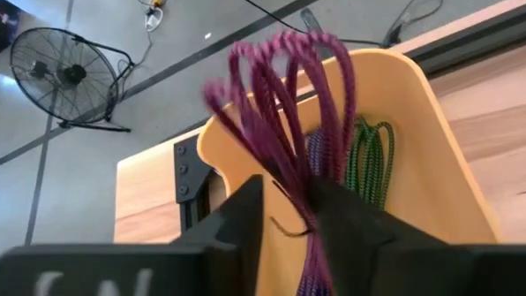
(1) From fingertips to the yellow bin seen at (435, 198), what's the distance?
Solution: 12.9 cm
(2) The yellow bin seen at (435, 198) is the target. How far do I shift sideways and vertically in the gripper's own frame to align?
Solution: right by 10.2 cm; down by 4.4 cm
